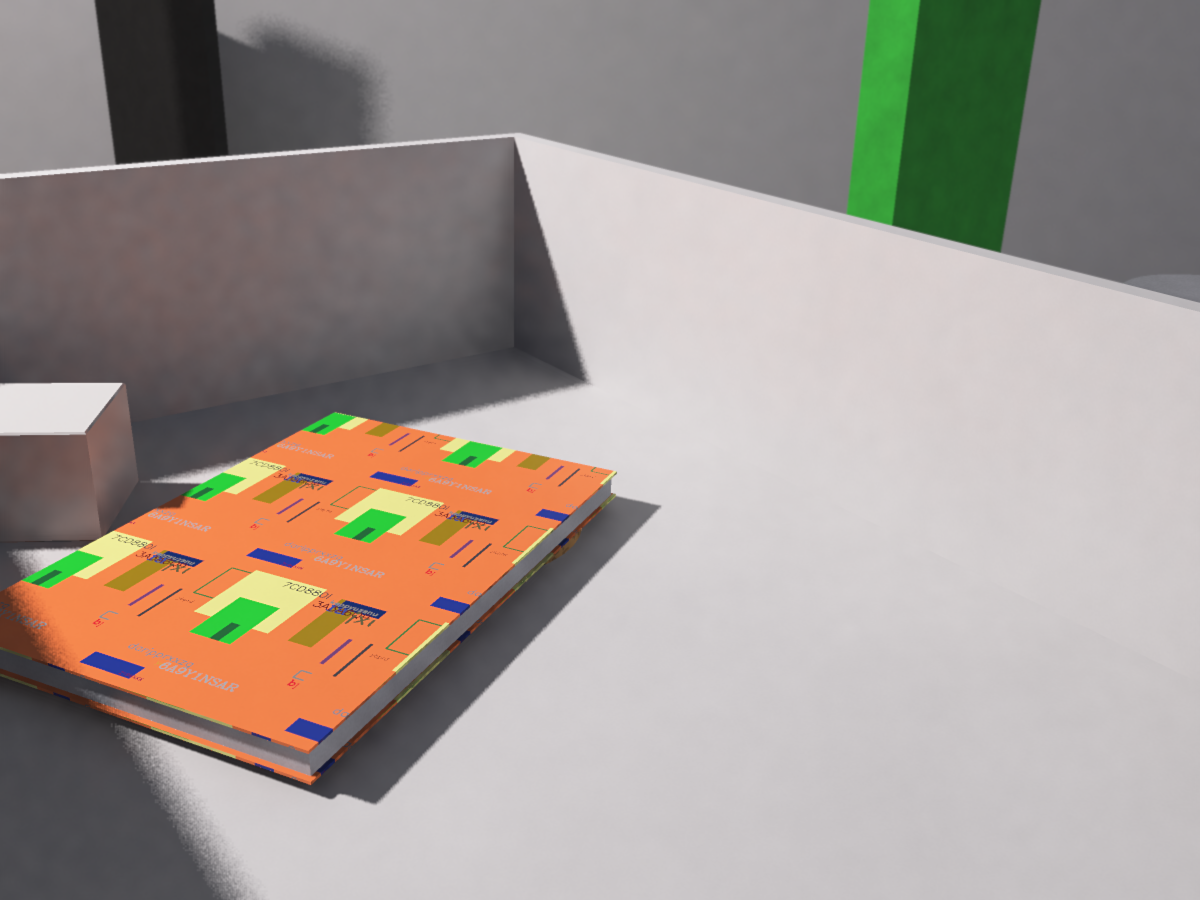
Estimate the camera's range to the book at x=296, y=588. (in millimeters) Tell me briefly.
Its depth is about 396 millimeters.
what is distance between the spot at x=560, y=423 and the spot at x=484, y=93
(in millimeters) Tell me briefly.
Around 3126 millimeters, point to point.
the depth at the spot at x=1009, y=747 in millimeters? Tell me briefly.
353 millimeters or so.
So how far away from us is the spot at x=872, y=191 in this picture in millimeters? Tell me briefly.
I'd say 1999 millimeters.
Please compute the straight-line distance between the spot at x=994, y=293 and the spot at x=872, y=191. (in millimeters) Tell me briefly.
Approximately 1655 millimeters.
the depth at the spot at x=560, y=423 in millimeters? Tell me briefly.
Approximately 578 millimeters.
Give me the direct distance from the spot at x=1146, y=606 to the book at x=296, y=588. (in millimeters) Tell me briefly.
Best guess: 281 millimeters.
